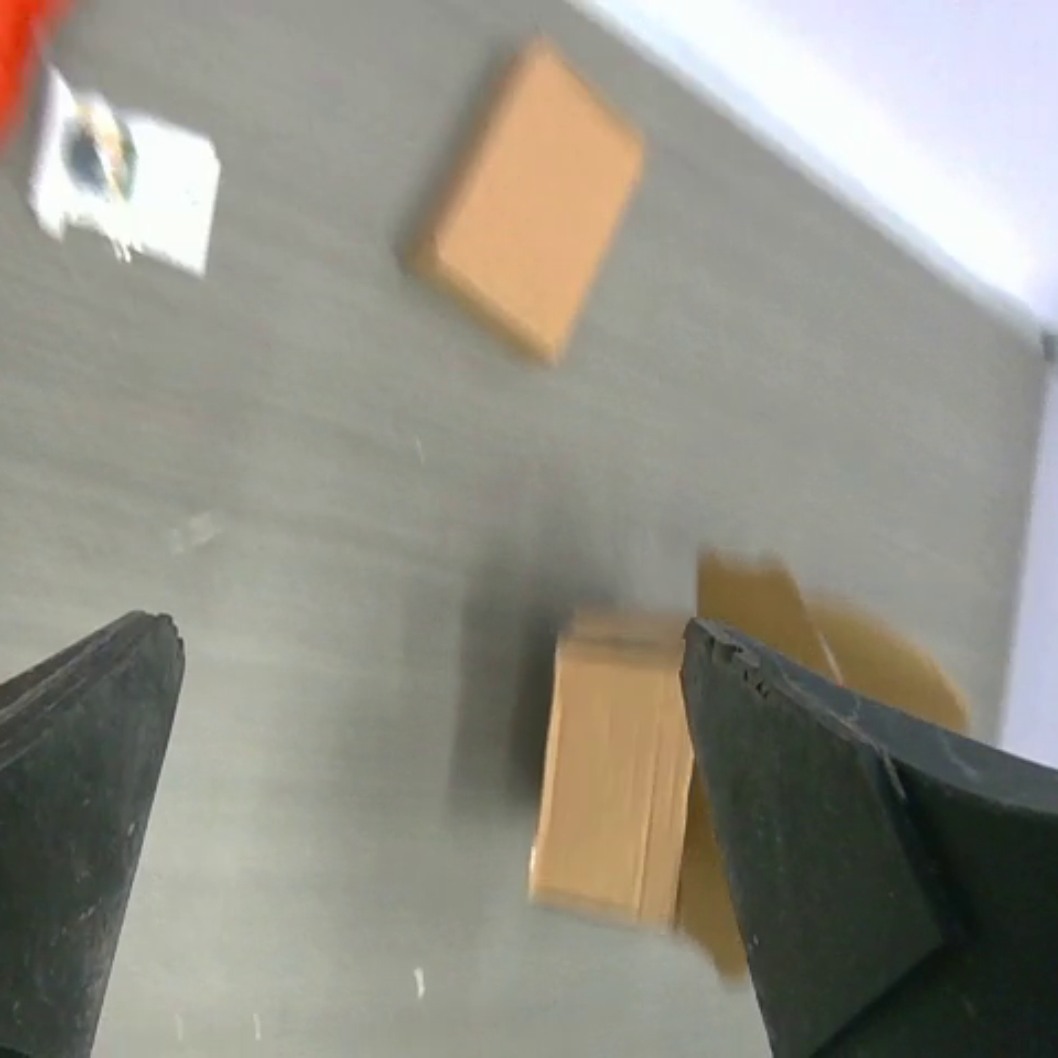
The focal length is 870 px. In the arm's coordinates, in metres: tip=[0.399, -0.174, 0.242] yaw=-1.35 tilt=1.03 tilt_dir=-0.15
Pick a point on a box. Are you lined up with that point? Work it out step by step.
Box: pixel (523, 225)
Where the gripper would land if it went straight down: (135, 602)
Gap right in the picture ≈ 0.163 m
Gap up in the picture ≈ 0.174 m
Picture right, in the arm's axes = (cos(yaw), sin(yaw)) = (cos(-1.35), sin(-1.35)) = (0.219, -0.976)
Picture up, in the arm's axes = (-sin(yaw), cos(yaw)) = (0.976, 0.219)
Move = gap right × picture right + gap up × picture up = 0.163 × (0.219, -0.976) + 0.174 × (0.976, 0.219) = (0.206, -0.121) m
New position = tip + move = (0.399, -0.174) + (0.206, -0.121) = (0.605, -0.295) m
Length of the move = √(0.206² + (-0.121)²) = 0.239 m
Lined up (within 0.02 m)? 0.239 ≥ 0.02, so no
